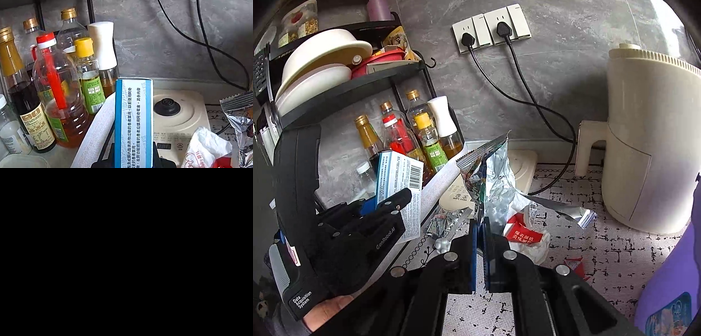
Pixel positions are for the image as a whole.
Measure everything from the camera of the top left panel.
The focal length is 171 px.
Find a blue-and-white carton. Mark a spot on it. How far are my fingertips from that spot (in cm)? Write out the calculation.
Where the fingertips would meet: at (131, 149), depth ≈ 13.1 cm
Blue-and-white carton: at (133, 149), depth ≈ 9.2 cm
Ahead = object depth - fingertip depth = 9.2 - 13.1 = -3.9 cm
Right of the fingertips ≈ 0.1 cm
Down from the fingertips ≈ -1.0 cm
Straight-line distance = √(ahead² + right² + down²) = √((-3.9)² + 0.1² + (-1.0)²) = 4.0 cm
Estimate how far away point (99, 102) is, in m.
0.357
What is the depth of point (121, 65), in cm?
43.2
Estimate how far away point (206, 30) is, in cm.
33.6
